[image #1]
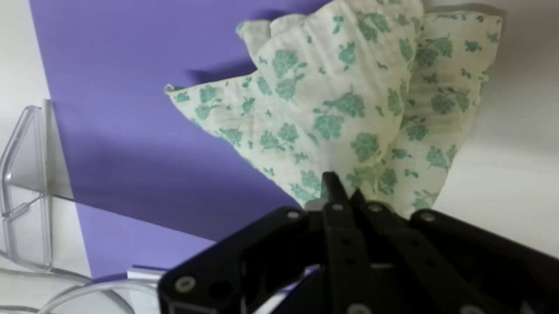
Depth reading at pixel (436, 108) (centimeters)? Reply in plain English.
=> Approximately 22.8cm.
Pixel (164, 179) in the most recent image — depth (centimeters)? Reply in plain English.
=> Estimated at 31.7cm.
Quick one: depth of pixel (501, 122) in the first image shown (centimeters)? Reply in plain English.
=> I'd estimate 27.2cm.
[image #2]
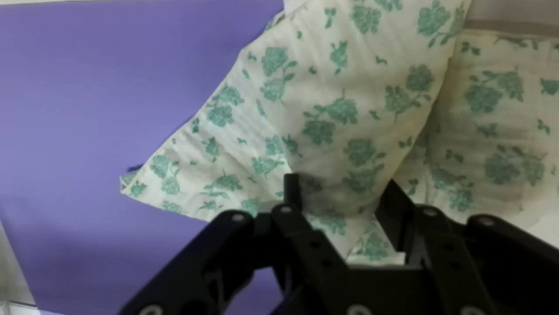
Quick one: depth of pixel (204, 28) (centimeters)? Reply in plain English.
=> The camera is 17.5cm from pixel (204, 28).
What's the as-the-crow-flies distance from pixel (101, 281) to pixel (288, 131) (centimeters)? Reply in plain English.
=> ~20.0cm
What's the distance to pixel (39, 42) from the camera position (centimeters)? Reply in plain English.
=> Maybe 18.3cm.
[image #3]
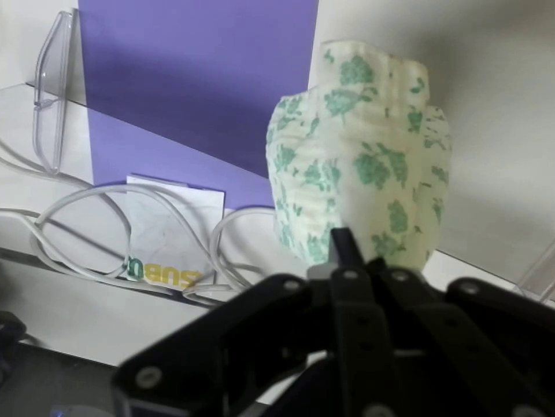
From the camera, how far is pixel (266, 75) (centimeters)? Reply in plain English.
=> 46.6cm, roughly.
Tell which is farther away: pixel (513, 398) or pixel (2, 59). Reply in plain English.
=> Pixel (2, 59) is more distant.
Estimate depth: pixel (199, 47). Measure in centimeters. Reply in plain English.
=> Its depth is about 46.4cm.
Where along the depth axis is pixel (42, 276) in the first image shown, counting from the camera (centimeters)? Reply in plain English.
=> 37.5cm or so.
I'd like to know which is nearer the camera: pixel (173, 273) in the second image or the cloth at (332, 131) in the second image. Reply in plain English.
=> Looks like pixel (173, 273) in the second image.
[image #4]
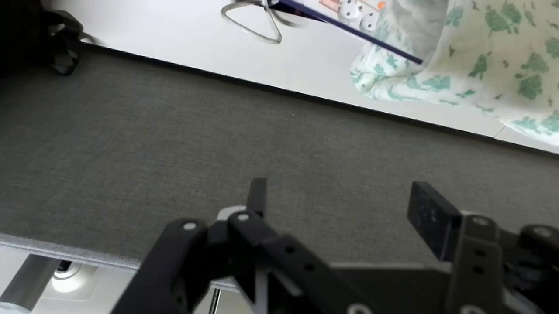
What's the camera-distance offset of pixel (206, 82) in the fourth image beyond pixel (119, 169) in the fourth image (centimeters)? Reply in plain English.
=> That's about 17.4cm.
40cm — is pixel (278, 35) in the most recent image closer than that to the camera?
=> Nope
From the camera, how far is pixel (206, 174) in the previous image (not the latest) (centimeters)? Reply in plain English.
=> The camera is 52.3cm from pixel (206, 174) in the previous image (not the latest).
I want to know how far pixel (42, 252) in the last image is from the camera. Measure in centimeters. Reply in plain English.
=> It's about 41.2cm away.
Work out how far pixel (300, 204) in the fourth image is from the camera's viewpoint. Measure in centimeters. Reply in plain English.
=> Estimated at 52.5cm.
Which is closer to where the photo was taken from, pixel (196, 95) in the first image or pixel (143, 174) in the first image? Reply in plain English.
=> It's pixel (196, 95) in the first image.
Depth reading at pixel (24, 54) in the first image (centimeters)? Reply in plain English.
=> About 28.5cm from the camera.
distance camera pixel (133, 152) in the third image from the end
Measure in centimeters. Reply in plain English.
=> The depth is 20.5cm.
